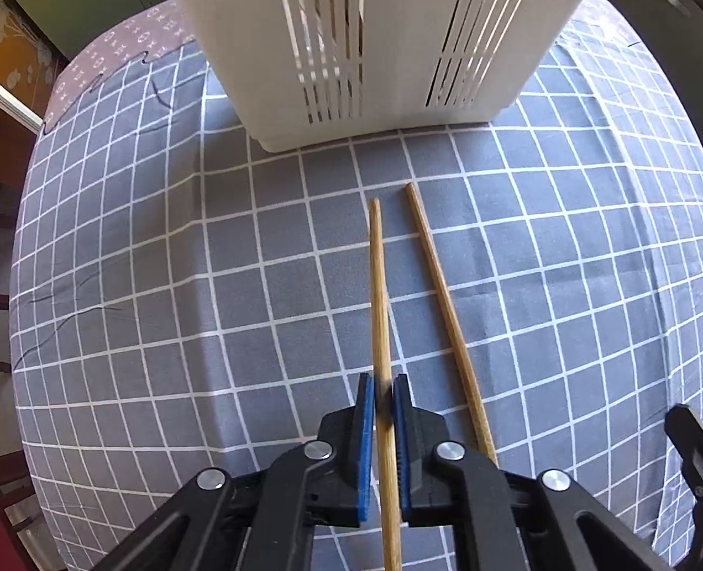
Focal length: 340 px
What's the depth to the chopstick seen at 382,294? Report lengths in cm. 13
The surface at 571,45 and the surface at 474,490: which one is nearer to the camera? surface at 474,490
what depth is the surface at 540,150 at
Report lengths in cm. 16
